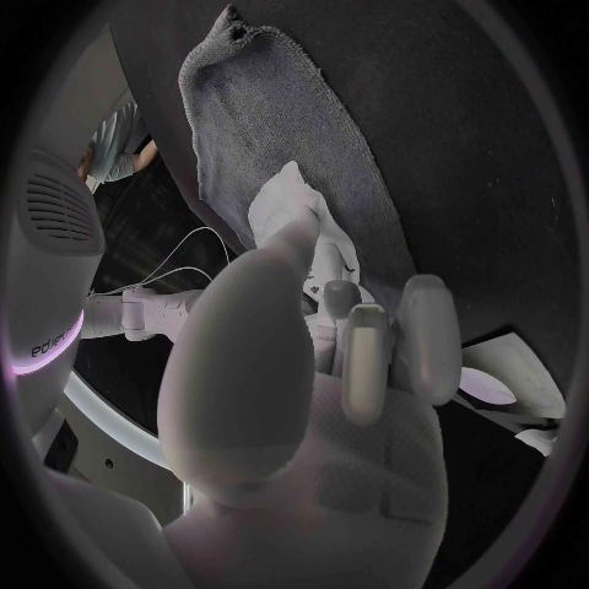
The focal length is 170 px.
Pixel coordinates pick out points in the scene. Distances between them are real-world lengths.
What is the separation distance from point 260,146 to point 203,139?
0.081 meters

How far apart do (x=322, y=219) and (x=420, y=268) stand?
81 millimetres

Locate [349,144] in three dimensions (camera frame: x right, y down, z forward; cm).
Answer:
(2.6, -6.0, 6.6)

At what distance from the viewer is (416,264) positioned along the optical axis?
0.094m

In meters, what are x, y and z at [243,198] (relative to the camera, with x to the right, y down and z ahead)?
(-0.061, -0.092, 0.176)

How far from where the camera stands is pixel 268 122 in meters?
0.080

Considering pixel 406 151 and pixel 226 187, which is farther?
pixel 226 187

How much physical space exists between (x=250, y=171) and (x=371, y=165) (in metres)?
0.105

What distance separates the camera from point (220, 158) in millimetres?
136

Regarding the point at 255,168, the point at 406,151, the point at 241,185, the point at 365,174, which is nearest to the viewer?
the point at 406,151

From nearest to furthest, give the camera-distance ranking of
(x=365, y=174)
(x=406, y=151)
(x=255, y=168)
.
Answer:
(x=406, y=151)
(x=365, y=174)
(x=255, y=168)

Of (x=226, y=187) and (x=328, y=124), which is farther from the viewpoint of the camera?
(x=226, y=187)

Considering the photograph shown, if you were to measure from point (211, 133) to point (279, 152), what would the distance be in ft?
0.248

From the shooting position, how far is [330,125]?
6.4 centimetres

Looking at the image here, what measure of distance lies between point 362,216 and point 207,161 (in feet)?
0.571

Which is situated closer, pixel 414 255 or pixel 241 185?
pixel 414 255

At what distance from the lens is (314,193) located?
0.107 metres

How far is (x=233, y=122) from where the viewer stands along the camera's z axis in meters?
0.090

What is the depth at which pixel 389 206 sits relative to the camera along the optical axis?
78 mm

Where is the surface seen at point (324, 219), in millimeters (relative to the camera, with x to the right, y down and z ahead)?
(23, -49, 127)

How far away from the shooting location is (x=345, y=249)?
142 mm

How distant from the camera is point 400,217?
7.9 cm

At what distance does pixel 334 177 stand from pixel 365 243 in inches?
1.79
